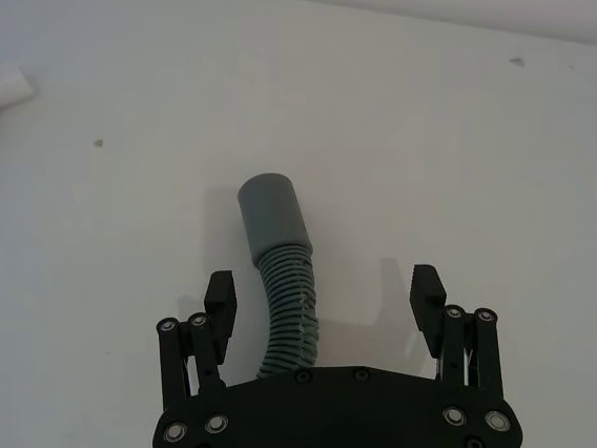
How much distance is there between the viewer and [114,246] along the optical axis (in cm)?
21.4

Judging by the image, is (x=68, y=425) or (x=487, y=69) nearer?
(x=68, y=425)

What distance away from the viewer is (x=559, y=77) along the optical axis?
0.892ft

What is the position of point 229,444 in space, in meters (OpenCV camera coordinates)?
(-0.017, 0.053, 0.098)

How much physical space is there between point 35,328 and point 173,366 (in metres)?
0.095

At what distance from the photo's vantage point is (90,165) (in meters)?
0.246

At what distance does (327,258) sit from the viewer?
0.205m

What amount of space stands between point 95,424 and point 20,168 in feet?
0.526

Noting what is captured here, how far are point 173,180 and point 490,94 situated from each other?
0.679 ft

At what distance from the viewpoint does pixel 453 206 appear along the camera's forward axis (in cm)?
22.0

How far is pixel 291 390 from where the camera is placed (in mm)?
111

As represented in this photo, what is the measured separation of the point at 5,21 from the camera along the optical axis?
308 mm

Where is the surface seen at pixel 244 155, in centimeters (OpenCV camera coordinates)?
(-3.2, -4.1, 24.8)

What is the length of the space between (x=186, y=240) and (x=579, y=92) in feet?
0.864

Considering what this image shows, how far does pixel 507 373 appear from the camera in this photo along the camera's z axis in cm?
16.8

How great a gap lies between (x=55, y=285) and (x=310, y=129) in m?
0.164

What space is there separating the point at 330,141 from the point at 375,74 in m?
0.069

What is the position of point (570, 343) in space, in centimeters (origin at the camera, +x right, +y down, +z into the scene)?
(11.8, 5.2, 17.3)

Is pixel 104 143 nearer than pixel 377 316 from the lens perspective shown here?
No

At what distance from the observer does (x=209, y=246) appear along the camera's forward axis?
21.2 centimetres
